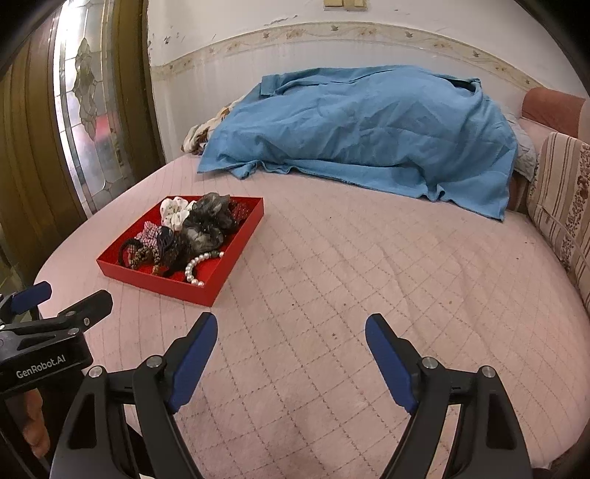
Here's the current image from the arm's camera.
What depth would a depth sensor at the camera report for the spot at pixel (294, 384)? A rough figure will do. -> ~19 cm
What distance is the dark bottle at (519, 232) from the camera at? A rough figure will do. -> I can't tell, because I don't see any dark bottle.
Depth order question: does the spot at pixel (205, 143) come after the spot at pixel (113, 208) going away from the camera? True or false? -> True
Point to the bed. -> (368, 276)
